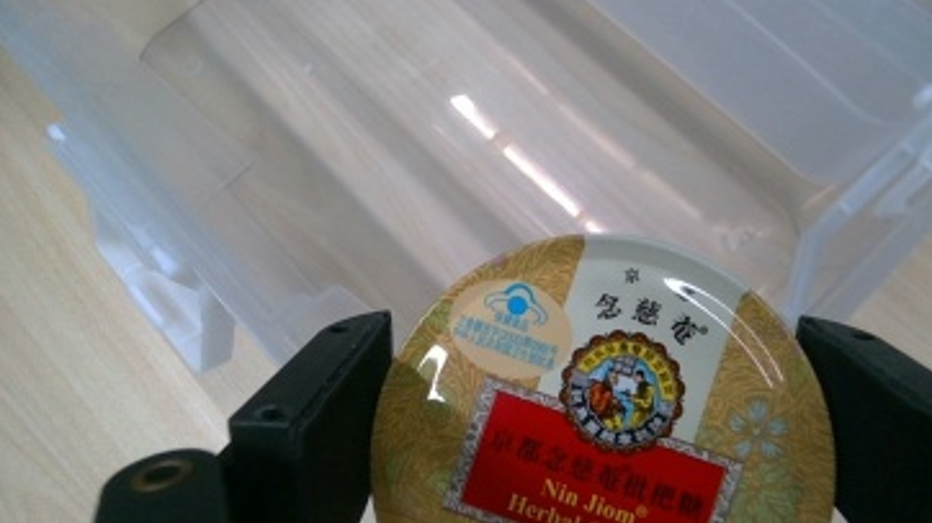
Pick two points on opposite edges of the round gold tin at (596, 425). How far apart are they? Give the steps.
Real span ≈ 5.8 cm
Opposite edges: (377, 425), (827, 425)
Apparent span = 827 − 377 = 450 px
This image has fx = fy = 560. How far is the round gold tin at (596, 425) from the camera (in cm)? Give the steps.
Depth = focal length × real span ÷ apparent span = 560 × 5.8 ÷ 450 = 7.2 cm
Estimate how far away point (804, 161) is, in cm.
25.7
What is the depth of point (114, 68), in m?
0.281
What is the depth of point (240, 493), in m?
0.063
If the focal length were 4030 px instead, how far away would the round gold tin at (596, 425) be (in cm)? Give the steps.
Depth = focal length × real span ÷ apparent span = 4030 × 5.8 ÷ 450 = 51.9 cm
